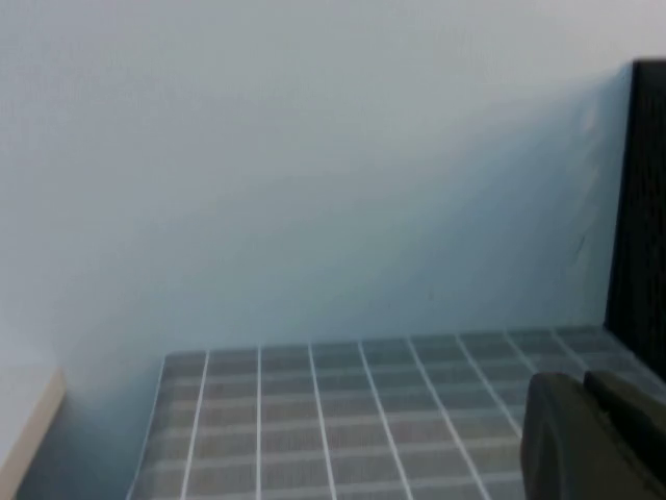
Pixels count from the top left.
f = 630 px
Along the viewing direction, how far away is pixel (618, 19)? No need to be exact. Reply in plain English. 22 inches.
Could you estimate how far pixel (330, 108) is from the camera? No need to be exact. Reply in plain English. Depth: 22 inches.
Can you tell how far pixel (468, 140) is from the camera? No need to be exact. Reply in plain English. I'd say 23 inches.
Along the viewing direction, how far away is pixel (179, 234)? No need to be exact. Reply in plain English. 23 inches from the camera.
Estimate how far from the lens pixel (160, 60) is. No need to be exact. Reply in plain English. Somewhere near 21 inches.
How far are pixel (17, 351) and pixel (344, 121) from each other? No need to be exact. Reply in plain English. Estimated: 15 inches.
Length of the straight line joining pixel (618, 19) and pixel (179, 234)? No need to be exact. Reply in plain English. My estimate is 17 inches.
Estimate depth: pixel (17, 351). No need to be exact. Reply in plain English. I'd say 24 inches.
